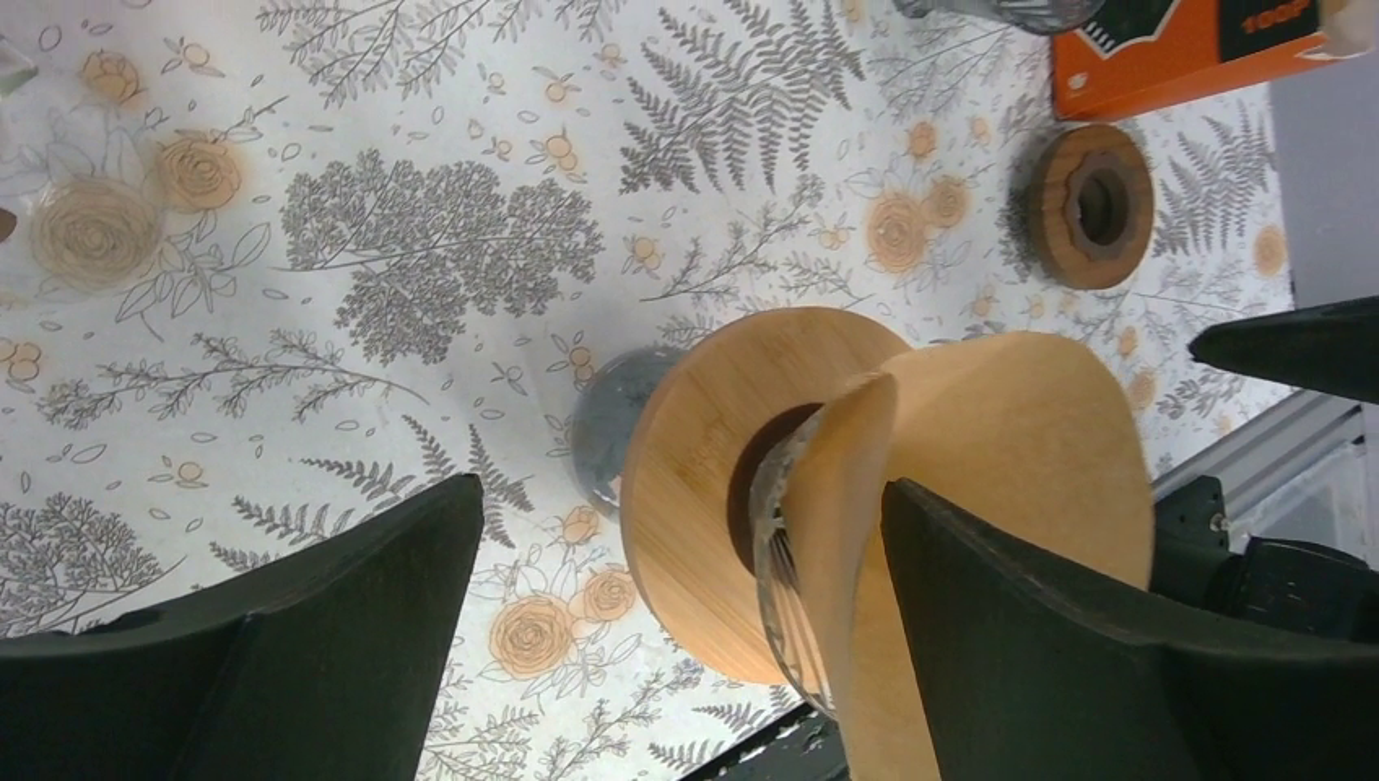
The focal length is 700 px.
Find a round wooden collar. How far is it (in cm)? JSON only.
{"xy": [773, 365], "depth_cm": 20.9}
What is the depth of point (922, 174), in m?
0.401
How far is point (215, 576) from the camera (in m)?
0.278
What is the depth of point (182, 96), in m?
0.260
